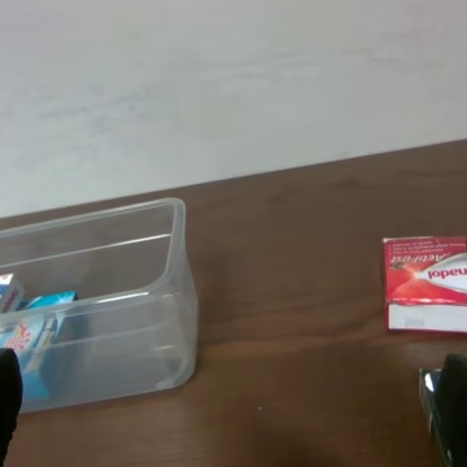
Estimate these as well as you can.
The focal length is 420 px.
Input: If the gripper's fingertips can go 6 in, is the red-and-white box at x=437, y=296 too far away to reach in a straight line? (Y/N)
Output: Y
Input: Tell me if the container at x=107, y=253 is on the left or right side of the fingertips as seen in the image.
Output: left
